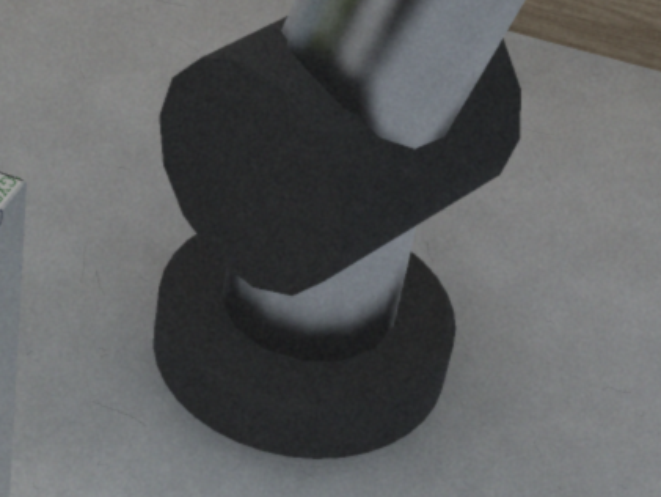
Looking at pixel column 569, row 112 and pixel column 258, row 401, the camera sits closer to pixel column 258, row 401.
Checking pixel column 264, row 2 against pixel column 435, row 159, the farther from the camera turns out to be pixel column 264, row 2.
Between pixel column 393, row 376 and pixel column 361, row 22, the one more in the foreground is pixel column 361, row 22.
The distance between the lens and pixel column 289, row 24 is 76.3cm.
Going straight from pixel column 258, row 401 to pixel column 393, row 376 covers 6.1cm.
